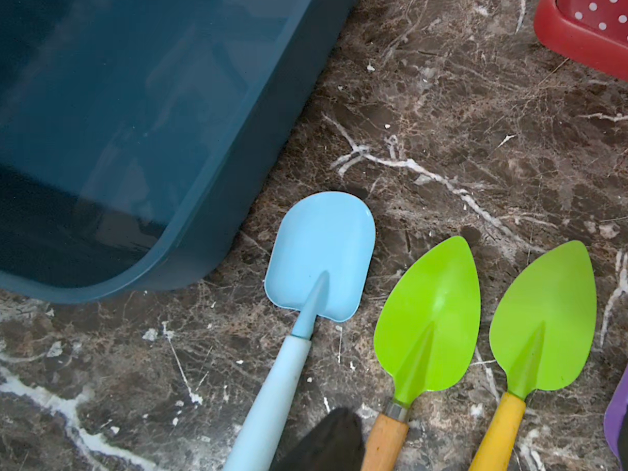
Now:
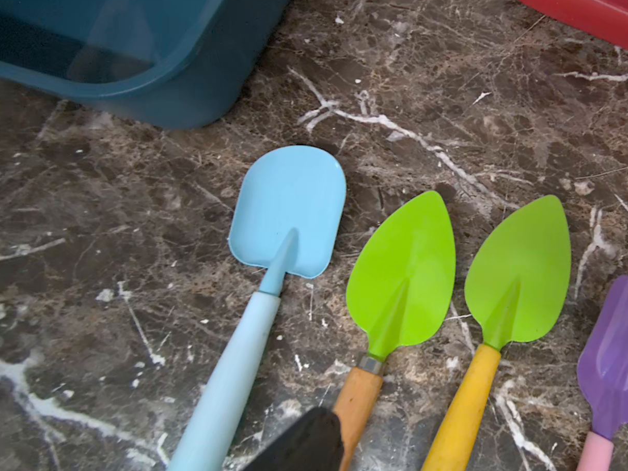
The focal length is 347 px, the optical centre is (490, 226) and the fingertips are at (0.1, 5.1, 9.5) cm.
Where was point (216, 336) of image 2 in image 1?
[250, 377]
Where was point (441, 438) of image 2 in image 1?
out of view
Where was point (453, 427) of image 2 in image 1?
out of view
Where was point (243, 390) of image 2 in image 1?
[275, 432]
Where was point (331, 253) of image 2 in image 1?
[360, 296]
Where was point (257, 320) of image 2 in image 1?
[290, 364]
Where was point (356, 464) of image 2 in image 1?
out of view
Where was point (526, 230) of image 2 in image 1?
[550, 275]
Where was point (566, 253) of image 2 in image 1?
[592, 298]
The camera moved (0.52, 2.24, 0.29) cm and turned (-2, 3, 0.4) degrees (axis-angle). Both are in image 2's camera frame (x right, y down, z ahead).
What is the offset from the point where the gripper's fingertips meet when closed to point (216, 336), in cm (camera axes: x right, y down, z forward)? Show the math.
In image 1: (250, 377)
Lens distortion: small, but non-square pixels can throw off triangulation
Depth ~ 23.7 cm
Right of the camera ~ -18.8 cm
Down from the camera ~ 7.1 cm
From the fingertips = (right, down, depth) - fingertips = (-18.8, 7.1, 23.7) - (0.1, 5.1, 9.5) = (-18.9, 2.0, 14.2) cm
Between the fingers? no
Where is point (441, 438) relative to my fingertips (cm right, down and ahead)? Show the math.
In image 1: out of view, so can't triangulate
Depth ~ 21.1 cm
Right of the camera ~ -3.0 cm
Down from the camera ~ 12.1 cm
From the fingertips = (right, down, depth) - fingertips = (-3.0, 12.1, 21.1) - (0.1, 5.1, 9.5) = (-3.1, 7.0, 11.6) cm
Between the fingers? no
